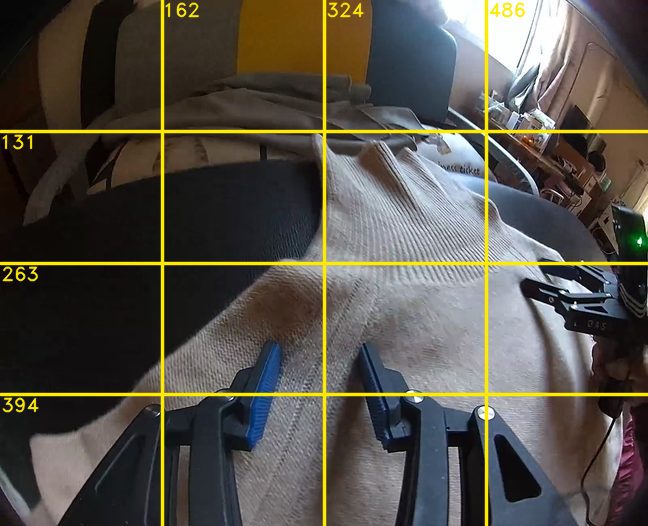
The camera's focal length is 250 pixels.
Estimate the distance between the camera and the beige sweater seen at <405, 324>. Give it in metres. 0.150
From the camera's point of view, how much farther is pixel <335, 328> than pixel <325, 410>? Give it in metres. 0.024
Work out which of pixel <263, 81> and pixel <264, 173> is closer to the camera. pixel <264, 173>
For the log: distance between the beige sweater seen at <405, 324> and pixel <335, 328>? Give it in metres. 0.046
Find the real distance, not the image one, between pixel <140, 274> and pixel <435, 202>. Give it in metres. 0.274
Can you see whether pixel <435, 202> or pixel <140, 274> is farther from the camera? pixel <435, 202>
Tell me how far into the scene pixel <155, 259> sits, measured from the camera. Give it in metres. 0.156
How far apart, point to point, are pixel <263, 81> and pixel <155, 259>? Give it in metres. 0.583
